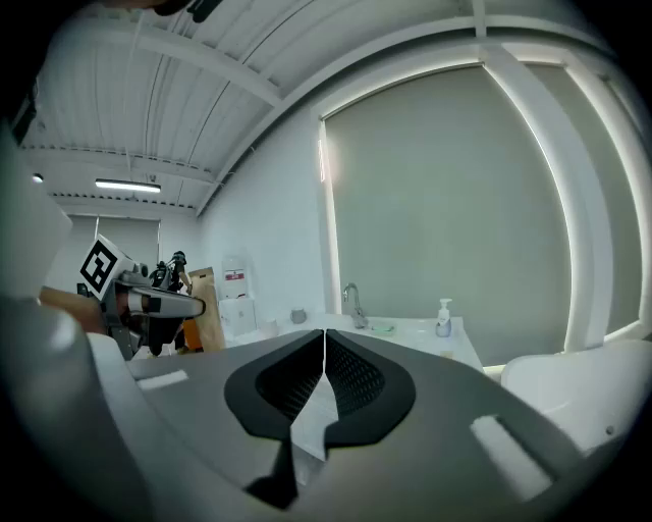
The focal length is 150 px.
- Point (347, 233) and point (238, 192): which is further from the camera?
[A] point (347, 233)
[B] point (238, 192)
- [B]
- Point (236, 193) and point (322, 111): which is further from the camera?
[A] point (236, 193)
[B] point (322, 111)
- [A]
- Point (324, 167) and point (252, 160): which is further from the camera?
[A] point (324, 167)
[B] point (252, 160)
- [B]
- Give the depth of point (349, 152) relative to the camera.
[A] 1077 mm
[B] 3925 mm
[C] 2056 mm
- [A]
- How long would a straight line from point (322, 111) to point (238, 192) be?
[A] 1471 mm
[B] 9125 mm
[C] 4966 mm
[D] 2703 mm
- [A]
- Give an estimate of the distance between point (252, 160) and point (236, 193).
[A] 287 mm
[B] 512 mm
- [B]
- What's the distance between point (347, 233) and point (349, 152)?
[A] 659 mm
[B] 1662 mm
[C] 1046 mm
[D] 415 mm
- [A]
